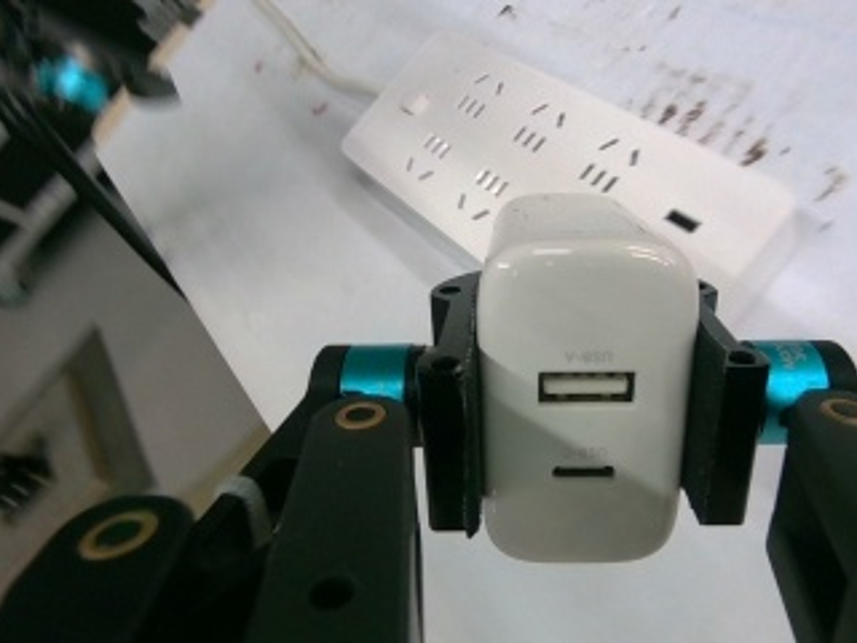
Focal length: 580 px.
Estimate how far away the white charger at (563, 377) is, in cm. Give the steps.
Physical span ≈ 3.2 cm
Opposite edges: (483, 377), (689, 377)
Span in the image = 689 - 483 = 206 px
Distance from the camera = focal length · physical span / span in the image = 580 · 3.2 / 206 = 9.0 cm
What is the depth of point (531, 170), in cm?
24.6
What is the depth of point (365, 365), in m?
0.089
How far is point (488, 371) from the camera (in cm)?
8.8
